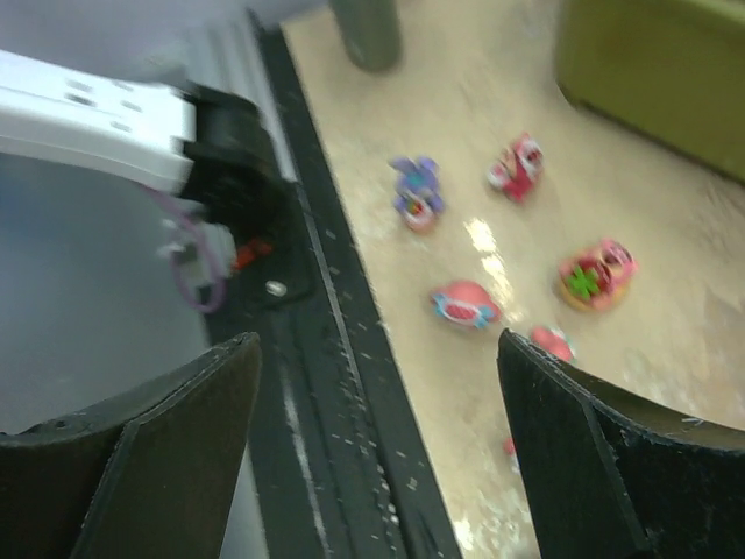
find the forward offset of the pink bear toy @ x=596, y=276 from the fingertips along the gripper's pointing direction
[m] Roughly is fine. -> 0.15 meters
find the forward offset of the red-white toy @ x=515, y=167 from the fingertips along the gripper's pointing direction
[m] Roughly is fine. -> 0.25 meters
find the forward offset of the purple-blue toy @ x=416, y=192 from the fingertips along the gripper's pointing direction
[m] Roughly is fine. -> 0.24 meters
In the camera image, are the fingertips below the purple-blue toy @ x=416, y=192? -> yes
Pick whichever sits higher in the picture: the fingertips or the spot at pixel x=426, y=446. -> the fingertips
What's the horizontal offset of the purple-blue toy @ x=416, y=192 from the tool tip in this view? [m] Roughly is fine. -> right: 0.03 meters
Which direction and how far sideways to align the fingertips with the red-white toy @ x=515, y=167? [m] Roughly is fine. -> right: 0.12 meters
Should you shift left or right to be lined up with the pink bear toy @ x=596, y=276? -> right
